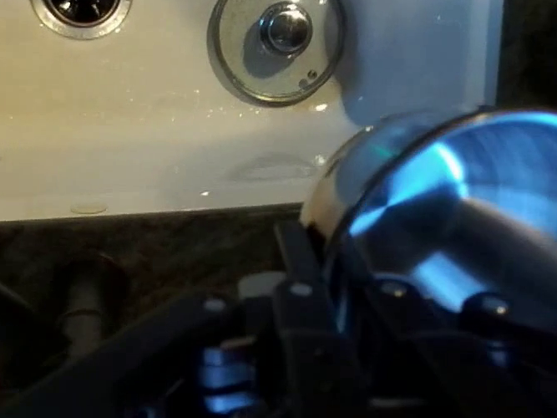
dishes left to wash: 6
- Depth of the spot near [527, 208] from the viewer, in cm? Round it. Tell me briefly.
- The spot near [527, 208] sits about 21 centimetres away.
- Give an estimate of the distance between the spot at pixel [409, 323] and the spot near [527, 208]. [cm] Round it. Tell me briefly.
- Around 11 centimetres.
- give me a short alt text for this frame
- A gripper holds a shiny metal pot beside a white sink.
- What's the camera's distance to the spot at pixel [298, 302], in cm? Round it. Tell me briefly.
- 12 centimetres or so.
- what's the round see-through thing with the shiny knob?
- a glass pot lid
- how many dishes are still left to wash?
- 6 dishes
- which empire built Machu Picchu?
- The Inca Empire built Machu Picchu in the 15th century.
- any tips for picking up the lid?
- Grip it by the knob and set it down gently, since the glass could chip or crack.
